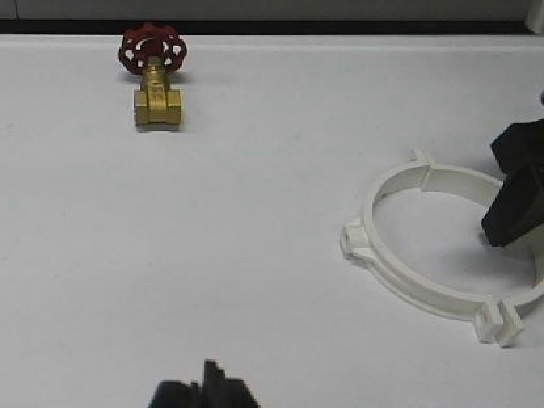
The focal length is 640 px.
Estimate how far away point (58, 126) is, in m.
0.48
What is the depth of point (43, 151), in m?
0.46
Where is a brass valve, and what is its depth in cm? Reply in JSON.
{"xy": [152, 51], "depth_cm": 49.3}
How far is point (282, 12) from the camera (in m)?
0.57
